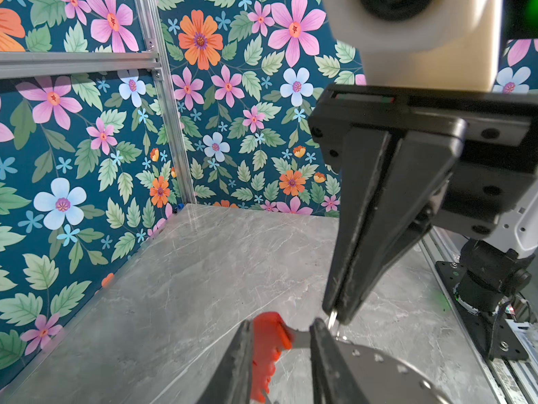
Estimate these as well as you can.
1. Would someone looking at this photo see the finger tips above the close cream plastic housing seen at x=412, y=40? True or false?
false
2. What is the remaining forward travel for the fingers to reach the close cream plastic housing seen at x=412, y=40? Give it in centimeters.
1 centimeter
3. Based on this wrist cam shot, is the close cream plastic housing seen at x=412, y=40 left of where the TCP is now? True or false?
false
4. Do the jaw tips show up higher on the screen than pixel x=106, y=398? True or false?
true
